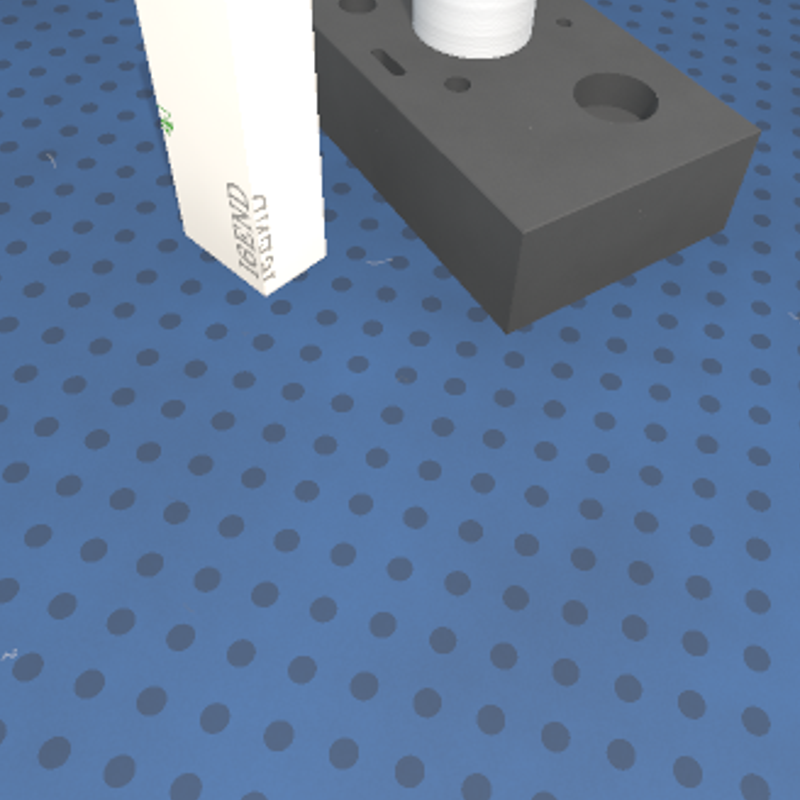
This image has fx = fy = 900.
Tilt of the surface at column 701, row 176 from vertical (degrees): 0 degrees
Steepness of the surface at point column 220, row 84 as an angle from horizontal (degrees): 90 degrees
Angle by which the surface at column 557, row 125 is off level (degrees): 0 degrees
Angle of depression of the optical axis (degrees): 54 degrees
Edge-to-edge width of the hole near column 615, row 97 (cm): 3 centimetres
